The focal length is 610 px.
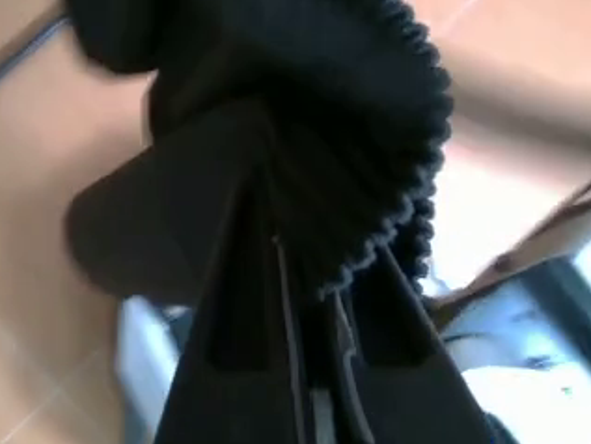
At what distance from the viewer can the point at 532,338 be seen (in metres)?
0.42

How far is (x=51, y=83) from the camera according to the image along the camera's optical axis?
1.11 metres

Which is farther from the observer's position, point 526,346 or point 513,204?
point 513,204

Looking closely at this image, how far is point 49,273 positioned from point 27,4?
20.07 inches

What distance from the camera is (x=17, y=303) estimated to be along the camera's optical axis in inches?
43.02

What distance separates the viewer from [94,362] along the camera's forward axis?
1.12m

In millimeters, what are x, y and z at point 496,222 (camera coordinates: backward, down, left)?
(-1335, 1, -424)

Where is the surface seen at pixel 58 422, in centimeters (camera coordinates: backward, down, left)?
(-110.1, 37.4, 44.2)

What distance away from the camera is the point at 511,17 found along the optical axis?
135.8 cm

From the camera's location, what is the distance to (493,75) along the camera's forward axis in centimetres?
134.5

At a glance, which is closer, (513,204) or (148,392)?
(148,392)

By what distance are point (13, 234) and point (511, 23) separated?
1.12 meters

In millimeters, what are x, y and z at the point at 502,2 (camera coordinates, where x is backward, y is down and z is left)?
(-1353, -478, -445)

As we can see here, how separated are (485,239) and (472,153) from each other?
0.18m

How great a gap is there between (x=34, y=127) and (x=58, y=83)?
9.7cm

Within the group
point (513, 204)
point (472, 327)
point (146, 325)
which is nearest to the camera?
point (472, 327)

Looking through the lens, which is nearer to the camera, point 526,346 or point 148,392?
point 526,346

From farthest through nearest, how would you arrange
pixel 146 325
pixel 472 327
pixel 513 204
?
1. pixel 513 204
2. pixel 146 325
3. pixel 472 327

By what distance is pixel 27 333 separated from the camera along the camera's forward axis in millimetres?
1094

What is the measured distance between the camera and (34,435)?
1.09 meters

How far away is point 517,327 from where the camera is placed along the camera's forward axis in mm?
413

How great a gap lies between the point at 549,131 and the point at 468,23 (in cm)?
29.6

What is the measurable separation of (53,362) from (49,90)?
0.51 m
